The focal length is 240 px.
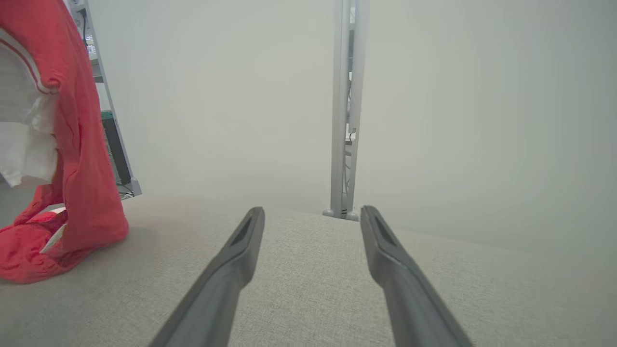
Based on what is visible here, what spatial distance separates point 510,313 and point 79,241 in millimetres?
531

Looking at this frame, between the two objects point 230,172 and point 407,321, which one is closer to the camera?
point 407,321

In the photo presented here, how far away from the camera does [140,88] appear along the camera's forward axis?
883mm

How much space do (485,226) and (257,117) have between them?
0.707 meters

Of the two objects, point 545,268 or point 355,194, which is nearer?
point 545,268

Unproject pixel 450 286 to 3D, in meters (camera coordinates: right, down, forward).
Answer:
(0.170, 0.113, 0.280)

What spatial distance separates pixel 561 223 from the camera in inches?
20.66

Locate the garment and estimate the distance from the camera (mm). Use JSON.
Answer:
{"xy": [82, 183], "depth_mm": 262}

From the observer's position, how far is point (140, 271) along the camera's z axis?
1.005ft

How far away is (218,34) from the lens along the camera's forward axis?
2.287 ft

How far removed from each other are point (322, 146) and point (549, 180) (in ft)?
1.781

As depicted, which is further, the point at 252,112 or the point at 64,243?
the point at 252,112

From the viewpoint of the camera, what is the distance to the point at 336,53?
60.1 cm

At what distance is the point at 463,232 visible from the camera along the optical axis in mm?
626

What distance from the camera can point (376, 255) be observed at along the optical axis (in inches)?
3.22

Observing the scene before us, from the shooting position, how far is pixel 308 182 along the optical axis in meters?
0.757

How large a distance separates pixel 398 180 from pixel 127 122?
1081 mm

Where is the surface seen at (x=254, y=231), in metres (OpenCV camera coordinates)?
(-0.020, 0.015, 0.091)
